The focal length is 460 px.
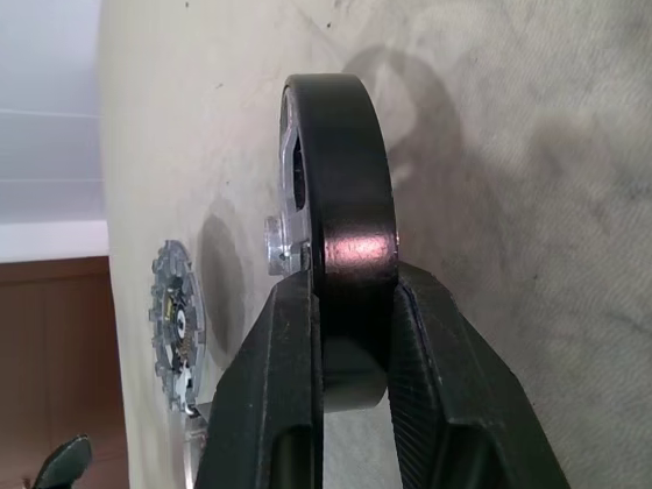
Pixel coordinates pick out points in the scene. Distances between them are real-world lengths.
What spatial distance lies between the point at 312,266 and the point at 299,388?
0.083 feet

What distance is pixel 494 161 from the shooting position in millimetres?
109

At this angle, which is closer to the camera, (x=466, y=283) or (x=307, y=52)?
(x=466, y=283)

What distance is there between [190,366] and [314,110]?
0.634 feet

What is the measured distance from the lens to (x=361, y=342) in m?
0.084

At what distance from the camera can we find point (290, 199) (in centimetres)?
12.7

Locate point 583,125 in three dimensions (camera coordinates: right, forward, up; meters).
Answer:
(0.051, 0.091, 0.023)

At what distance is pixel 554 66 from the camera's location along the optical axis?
95mm

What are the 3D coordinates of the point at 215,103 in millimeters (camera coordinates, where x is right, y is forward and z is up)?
(-68, 280, 88)

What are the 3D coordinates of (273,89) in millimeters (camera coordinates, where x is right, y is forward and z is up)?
(-25, 210, 72)

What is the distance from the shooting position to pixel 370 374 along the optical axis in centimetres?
8.8

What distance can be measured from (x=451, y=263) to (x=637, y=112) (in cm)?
5.3

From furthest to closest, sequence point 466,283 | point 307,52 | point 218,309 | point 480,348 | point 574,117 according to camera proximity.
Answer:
point 218,309 → point 307,52 → point 466,283 → point 574,117 → point 480,348

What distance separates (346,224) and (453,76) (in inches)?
2.42

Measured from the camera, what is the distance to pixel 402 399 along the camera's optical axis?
7.7cm

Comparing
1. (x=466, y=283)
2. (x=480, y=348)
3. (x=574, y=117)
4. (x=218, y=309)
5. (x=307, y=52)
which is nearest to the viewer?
(x=480, y=348)

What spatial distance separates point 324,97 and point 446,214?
0.048 m

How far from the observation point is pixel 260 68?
22.0 centimetres

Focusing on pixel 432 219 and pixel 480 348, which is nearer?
pixel 480 348

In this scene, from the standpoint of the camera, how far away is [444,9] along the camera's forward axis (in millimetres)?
119

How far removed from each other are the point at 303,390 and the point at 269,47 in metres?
0.186

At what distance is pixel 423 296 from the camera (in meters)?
0.079

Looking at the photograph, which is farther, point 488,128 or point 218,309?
point 218,309
